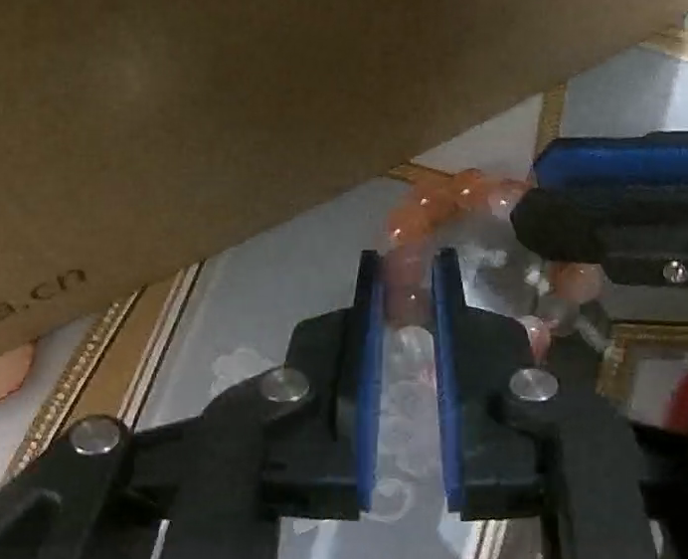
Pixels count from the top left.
**What's the depth of the surface at (x=545, y=497) in this frame, in centimeters?**
6.8

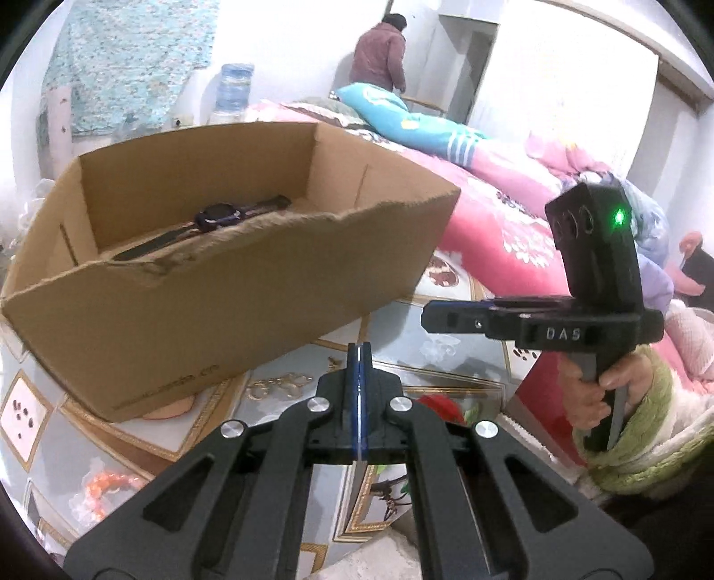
**What's the depth of the surface at (x=476, y=205) in this frame, in centimeters?**
43.9

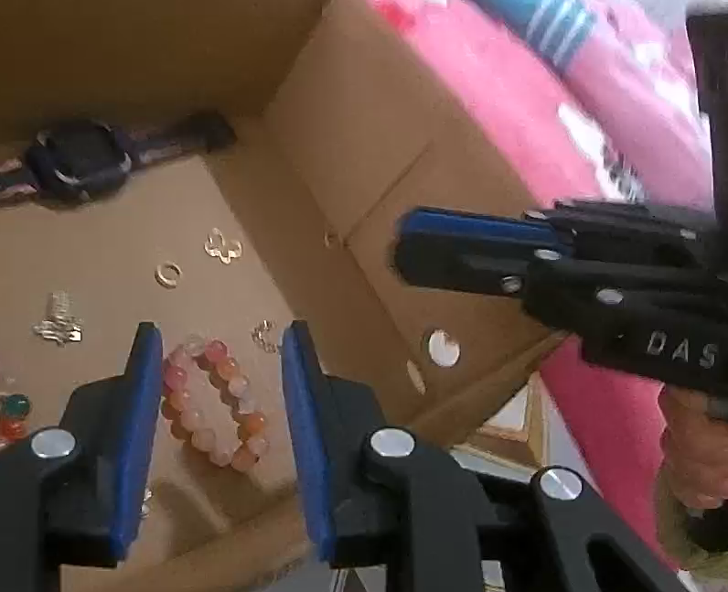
**What's the depth of the surface at (x=626, y=148) in this frame, in centimeters?**
68.7

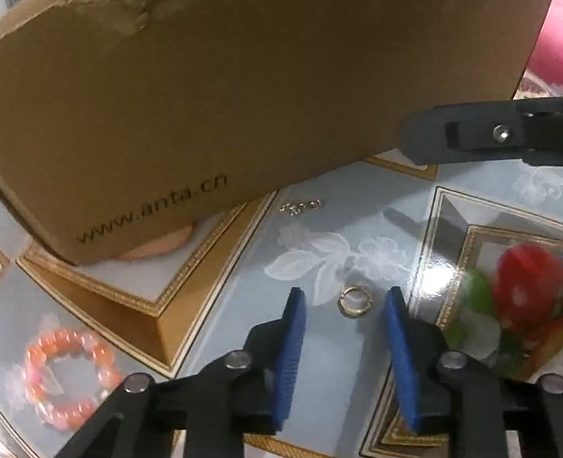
**What's the depth of the surface at (x=87, y=328) in this frame, in centimeters?**
13.3

